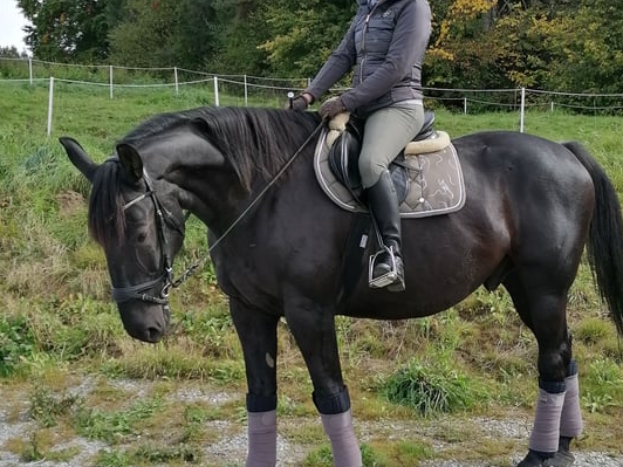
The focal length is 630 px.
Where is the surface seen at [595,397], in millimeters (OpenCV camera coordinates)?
(2386, 1377, 5180)

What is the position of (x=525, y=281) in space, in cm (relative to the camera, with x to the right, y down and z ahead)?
(131, 29, 377)

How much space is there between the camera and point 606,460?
419 centimetres

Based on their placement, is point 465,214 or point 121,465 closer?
point 465,214

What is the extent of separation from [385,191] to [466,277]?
0.80m

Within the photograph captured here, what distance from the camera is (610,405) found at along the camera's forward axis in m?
5.07

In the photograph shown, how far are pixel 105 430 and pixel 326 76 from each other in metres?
3.12

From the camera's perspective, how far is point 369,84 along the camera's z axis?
326cm

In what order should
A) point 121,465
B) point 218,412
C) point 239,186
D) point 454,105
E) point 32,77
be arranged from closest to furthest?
point 239,186 → point 121,465 → point 218,412 → point 32,77 → point 454,105

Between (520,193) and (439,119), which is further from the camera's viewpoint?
(439,119)

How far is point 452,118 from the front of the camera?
13221 mm

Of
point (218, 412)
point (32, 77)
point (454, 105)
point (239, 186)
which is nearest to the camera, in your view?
point (239, 186)

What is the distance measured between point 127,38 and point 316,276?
1535 cm

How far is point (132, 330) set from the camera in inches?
120

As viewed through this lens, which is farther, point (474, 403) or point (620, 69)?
point (620, 69)

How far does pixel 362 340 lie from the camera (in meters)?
6.28

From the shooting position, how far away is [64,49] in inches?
747

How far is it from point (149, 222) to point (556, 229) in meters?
2.33

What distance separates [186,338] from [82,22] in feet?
55.5

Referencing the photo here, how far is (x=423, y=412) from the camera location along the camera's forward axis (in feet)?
16.7

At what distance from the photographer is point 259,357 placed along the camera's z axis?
11.9 feet

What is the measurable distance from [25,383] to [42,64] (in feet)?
33.9

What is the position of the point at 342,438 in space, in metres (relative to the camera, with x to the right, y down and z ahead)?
(0.17, 1.12, 3.47)
